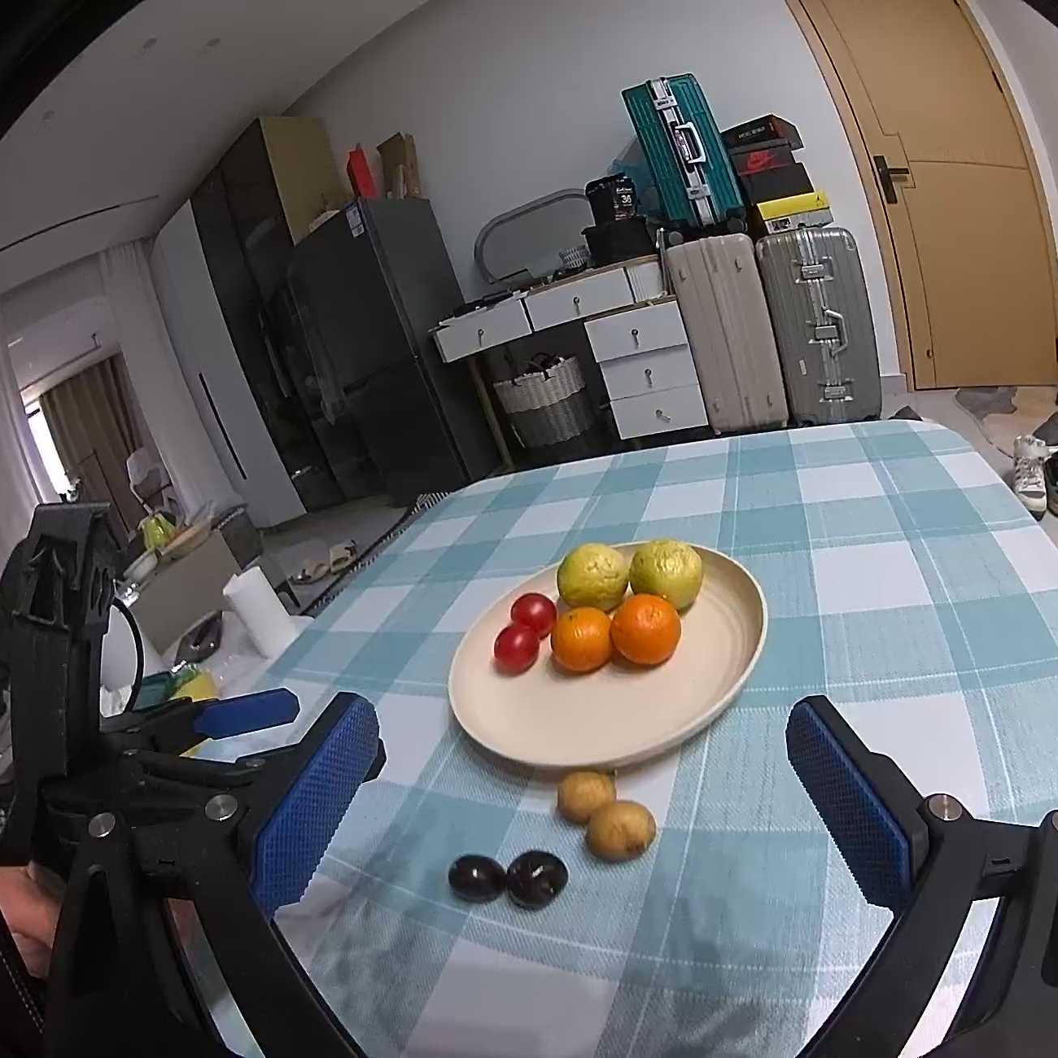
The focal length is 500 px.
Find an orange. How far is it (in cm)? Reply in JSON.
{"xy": [647, 626], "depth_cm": 27.4}
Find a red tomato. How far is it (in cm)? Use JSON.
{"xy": [516, 652], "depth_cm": 31.0}
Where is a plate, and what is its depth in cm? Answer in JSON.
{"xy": [620, 714], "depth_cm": 26.5}
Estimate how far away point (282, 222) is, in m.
1.683
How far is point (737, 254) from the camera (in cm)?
133.1
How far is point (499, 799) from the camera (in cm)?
24.0
